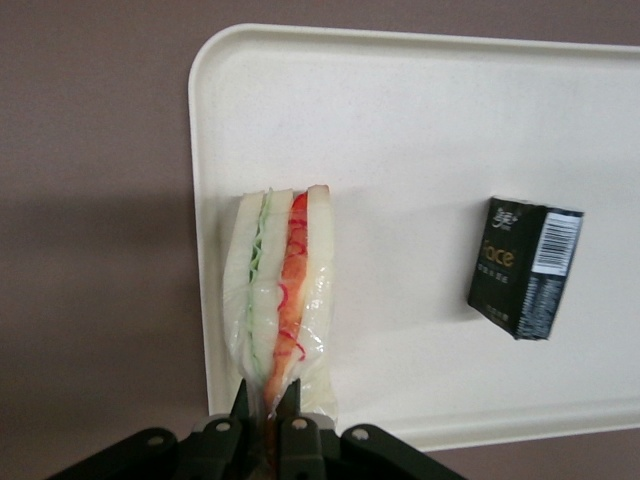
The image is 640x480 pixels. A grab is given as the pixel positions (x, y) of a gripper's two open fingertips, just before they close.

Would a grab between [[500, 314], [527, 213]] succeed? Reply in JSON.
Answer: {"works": false, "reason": "too_narrow"}

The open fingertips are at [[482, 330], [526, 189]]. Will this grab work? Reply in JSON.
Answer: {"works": true}

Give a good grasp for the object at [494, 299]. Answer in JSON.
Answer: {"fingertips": [[495, 331], [527, 189]]}

